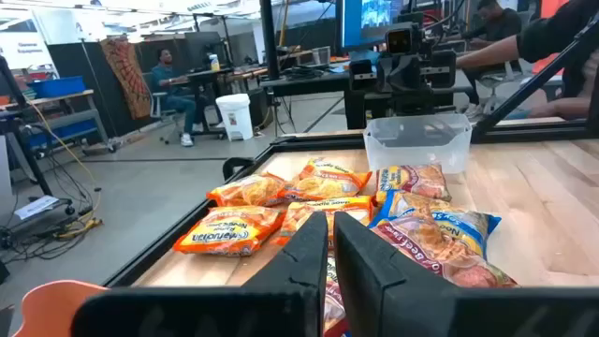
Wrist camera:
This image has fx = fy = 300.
Query: How far is the orange Maruchan packet at (234, 229) displaced sideways from the gripper fingers?
Result: Left: 106 millimeters
Query: Does the robot need to move its hand up or down, as its camera sees things, to point at the orange Maruchan packet at (234, 229)?
Result: Down
Query: What's the approach-axis offset to the orange Maruchan packet at (234, 229) from the fingertips?
Result: 276 millimeters
Query: Straight-line distance, gripper fingertips to the orange noodle packet at (325, 182)?
Result: 412 millimeters
